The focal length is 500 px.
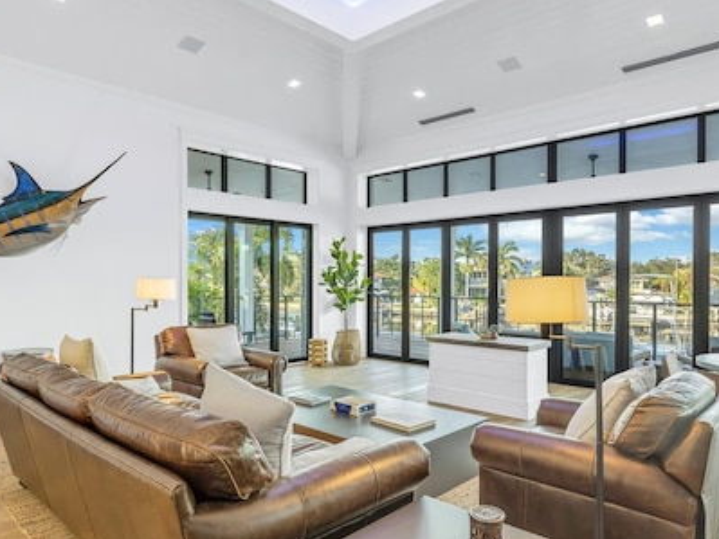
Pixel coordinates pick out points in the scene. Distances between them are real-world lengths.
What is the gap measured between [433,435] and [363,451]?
4.01 feet

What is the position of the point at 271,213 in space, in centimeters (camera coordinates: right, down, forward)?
(-138, -85, 788)

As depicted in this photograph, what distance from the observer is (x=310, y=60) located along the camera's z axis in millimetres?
6845

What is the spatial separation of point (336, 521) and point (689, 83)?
616 centimetres

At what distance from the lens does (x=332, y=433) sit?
3.17 meters

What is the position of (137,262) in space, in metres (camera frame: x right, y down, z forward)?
(-2.73, -0.07, 6.17)

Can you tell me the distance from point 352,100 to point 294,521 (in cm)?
701

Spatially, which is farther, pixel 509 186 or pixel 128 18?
pixel 509 186

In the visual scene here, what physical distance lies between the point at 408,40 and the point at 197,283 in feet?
13.9

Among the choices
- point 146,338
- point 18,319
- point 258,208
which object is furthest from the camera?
point 258,208

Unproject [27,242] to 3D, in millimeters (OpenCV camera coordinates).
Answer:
(-3425, -267, 5181)

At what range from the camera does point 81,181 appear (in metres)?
5.72

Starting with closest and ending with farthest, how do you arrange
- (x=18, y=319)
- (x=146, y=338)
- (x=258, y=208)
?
1. (x=18, y=319)
2. (x=146, y=338)
3. (x=258, y=208)

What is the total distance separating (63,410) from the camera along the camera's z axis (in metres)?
2.18

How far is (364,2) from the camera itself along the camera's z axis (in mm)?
5927

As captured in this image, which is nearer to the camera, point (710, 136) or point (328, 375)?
point (710, 136)

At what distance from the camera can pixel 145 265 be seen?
6234 millimetres

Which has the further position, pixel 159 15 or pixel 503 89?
pixel 503 89

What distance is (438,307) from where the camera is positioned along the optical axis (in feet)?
26.7

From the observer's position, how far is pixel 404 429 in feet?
10.4

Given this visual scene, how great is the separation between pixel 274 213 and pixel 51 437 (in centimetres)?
597

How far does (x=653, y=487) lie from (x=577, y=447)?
0.31 meters

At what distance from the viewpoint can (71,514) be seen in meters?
2.30
